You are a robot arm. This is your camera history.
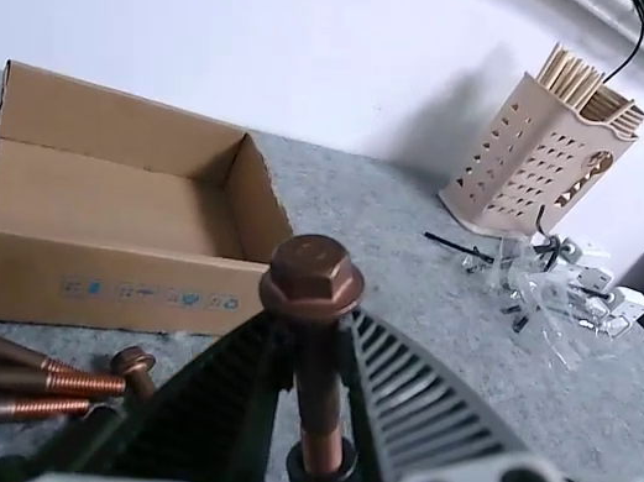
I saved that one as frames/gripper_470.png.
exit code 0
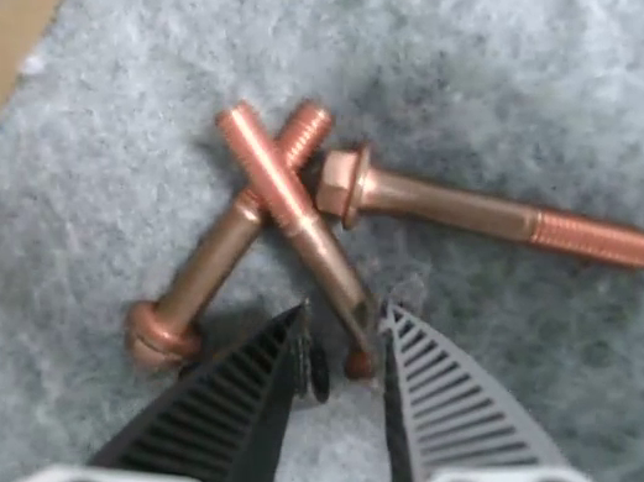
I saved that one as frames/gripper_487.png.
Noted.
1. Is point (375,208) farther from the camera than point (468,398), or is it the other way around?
Point (375,208).
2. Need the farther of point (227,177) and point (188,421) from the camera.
Point (227,177).
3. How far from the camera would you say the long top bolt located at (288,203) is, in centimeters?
12.2 cm.
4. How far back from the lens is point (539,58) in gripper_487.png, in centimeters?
11.9 cm.
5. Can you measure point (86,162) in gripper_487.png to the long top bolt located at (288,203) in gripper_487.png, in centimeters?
5.5 cm.
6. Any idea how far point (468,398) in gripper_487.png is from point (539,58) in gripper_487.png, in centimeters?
7.4 cm.
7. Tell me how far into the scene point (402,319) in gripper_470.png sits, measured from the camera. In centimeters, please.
39.5 cm.
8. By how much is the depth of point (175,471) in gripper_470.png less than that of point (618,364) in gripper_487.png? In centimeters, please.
4.7 cm.
